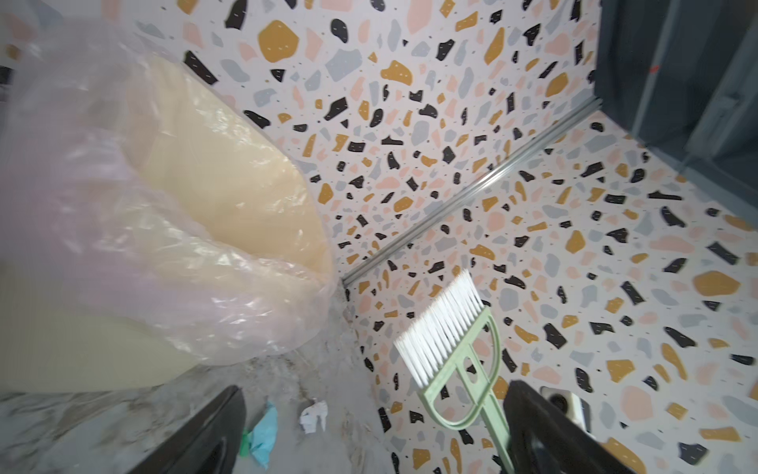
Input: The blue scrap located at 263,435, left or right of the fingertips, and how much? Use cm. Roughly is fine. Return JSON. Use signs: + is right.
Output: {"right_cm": -16}
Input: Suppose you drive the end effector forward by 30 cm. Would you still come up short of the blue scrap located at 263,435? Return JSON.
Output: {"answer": false}
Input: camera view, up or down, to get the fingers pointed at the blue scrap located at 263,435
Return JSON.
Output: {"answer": "down"}
